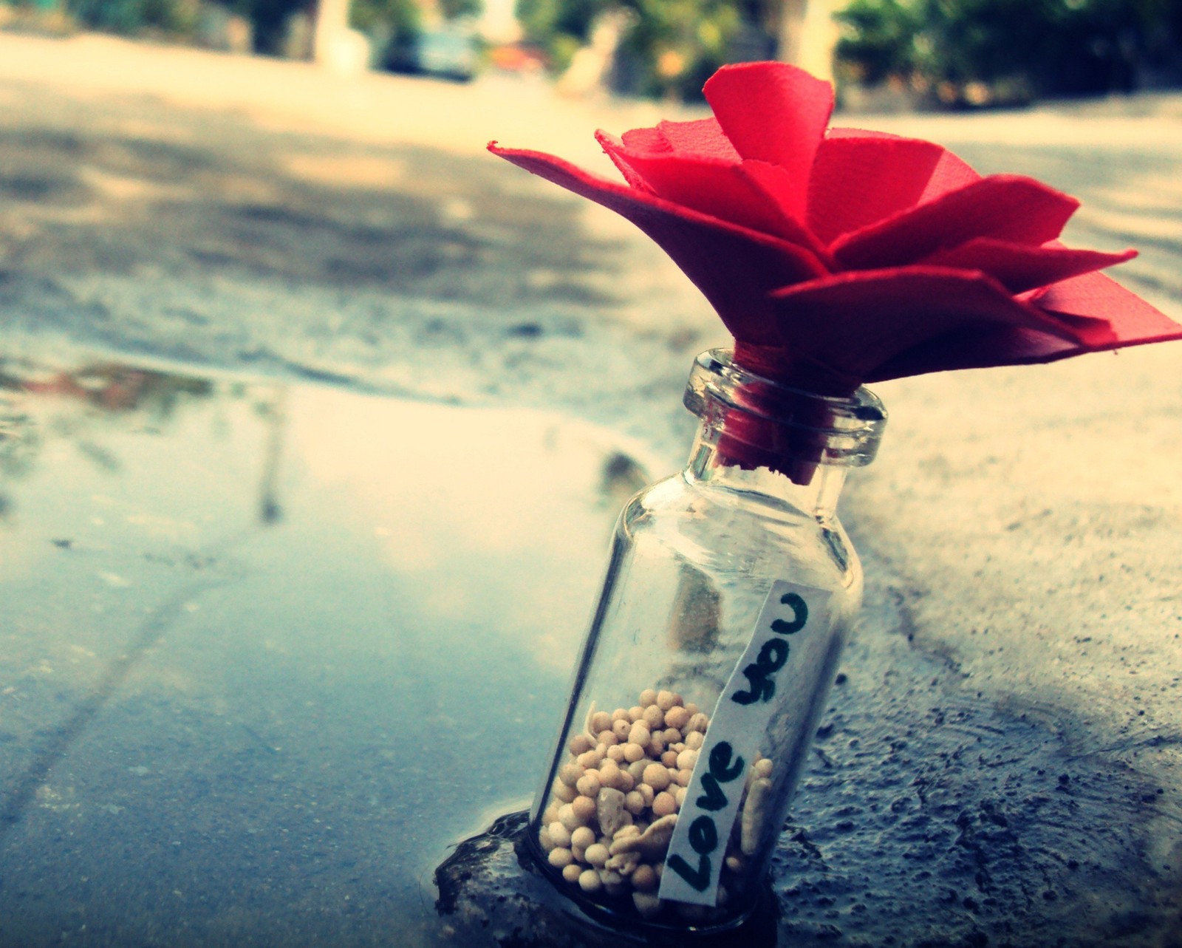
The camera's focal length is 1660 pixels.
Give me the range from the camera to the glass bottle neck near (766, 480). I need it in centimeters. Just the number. 16.3
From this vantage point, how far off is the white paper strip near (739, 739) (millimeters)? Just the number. 160
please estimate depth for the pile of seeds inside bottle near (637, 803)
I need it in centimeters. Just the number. 16.5
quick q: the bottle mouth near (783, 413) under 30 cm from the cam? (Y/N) Y
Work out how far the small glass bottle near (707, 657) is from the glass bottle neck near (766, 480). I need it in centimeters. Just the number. 2.1
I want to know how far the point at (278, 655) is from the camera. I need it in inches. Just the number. 8.6
